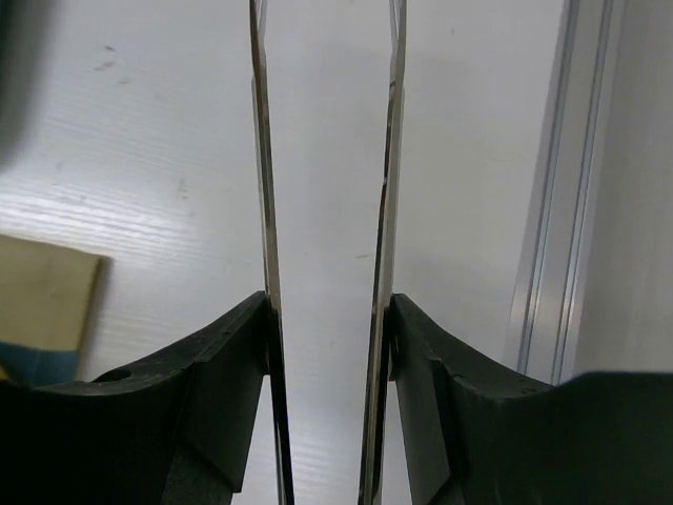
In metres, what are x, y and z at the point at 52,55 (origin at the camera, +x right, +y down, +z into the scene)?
(-0.171, -0.113, 0.238)

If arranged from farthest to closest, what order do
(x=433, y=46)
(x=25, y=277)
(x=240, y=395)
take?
(x=433, y=46), (x=25, y=277), (x=240, y=395)

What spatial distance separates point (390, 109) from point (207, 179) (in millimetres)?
126

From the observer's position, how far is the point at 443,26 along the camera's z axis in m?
0.280

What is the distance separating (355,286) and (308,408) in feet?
0.270

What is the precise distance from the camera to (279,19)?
10.27 inches

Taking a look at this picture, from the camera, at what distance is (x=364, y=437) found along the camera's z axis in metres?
0.263

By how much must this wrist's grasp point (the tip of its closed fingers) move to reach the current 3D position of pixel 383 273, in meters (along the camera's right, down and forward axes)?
(0.030, -0.004, 0.119)

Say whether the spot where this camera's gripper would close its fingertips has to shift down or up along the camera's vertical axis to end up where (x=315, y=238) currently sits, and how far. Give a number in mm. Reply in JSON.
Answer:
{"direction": "up", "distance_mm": 26}

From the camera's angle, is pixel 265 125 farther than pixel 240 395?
Yes

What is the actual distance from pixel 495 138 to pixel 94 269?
267mm

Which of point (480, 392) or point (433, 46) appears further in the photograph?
point (433, 46)

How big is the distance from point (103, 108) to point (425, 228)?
0.211 m

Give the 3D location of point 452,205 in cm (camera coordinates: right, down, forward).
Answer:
(7.2, -2.9, 27.8)

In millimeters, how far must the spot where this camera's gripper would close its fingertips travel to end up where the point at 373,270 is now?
121

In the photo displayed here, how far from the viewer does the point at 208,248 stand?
0.823 feet

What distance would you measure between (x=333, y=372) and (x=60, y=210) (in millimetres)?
189

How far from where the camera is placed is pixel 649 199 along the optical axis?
1.005ft

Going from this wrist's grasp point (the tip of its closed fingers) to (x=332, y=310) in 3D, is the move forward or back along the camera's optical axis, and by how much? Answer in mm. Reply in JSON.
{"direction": "forward", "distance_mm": 113}

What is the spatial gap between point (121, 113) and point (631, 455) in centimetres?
28.1

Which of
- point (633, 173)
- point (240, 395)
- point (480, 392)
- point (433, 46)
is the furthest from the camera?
point (633, 173)

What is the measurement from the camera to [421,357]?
0.294 ft

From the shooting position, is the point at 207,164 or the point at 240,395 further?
the point at 207,164

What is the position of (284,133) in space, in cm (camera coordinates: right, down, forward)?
(-3.9, -7.3, 26.0)

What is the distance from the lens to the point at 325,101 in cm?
26.5

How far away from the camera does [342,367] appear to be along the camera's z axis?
0.263 m

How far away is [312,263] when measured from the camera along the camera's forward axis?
26.1cm
